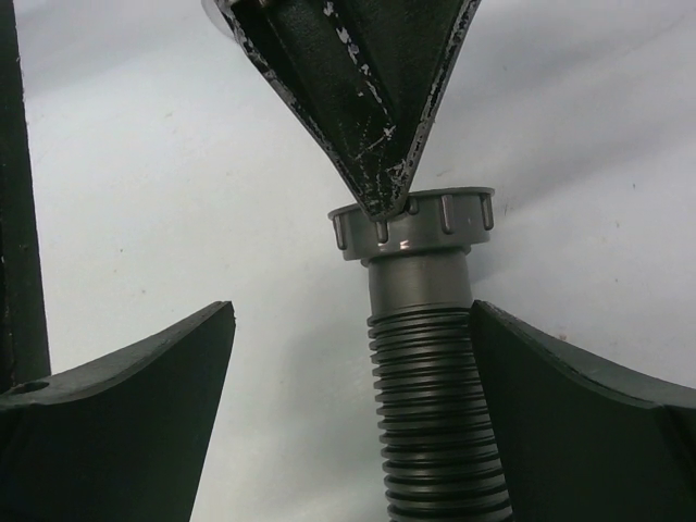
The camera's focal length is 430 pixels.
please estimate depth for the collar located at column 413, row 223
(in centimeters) 14.9 cm
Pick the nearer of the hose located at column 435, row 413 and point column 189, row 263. the hose located at column 435, row 413
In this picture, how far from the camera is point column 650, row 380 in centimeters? 8.1 cm
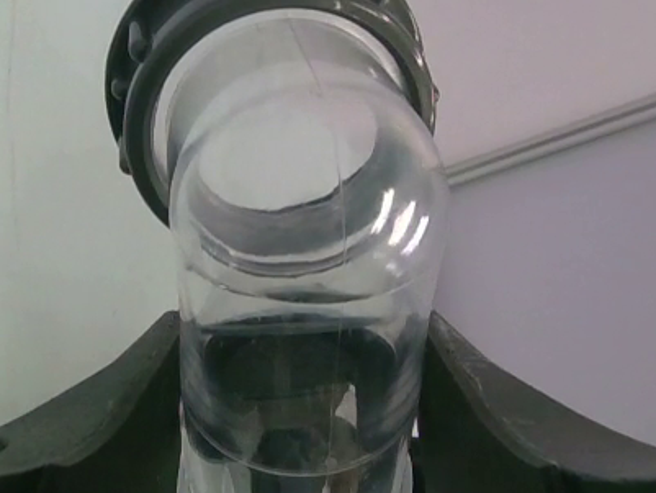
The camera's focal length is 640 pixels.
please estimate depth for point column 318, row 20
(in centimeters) 12.5 cm
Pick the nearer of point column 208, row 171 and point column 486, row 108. point column 208, row 171
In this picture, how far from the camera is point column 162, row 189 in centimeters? 12.8 cm
